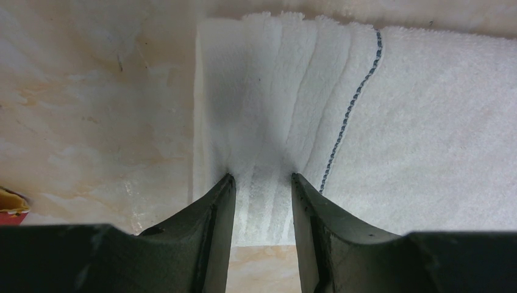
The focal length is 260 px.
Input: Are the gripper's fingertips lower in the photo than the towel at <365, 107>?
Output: yes
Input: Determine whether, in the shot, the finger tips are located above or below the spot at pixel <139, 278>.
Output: above
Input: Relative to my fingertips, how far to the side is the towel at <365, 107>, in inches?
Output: right by 2.1 in
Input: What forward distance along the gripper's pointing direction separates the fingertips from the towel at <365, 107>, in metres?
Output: 0.020 m
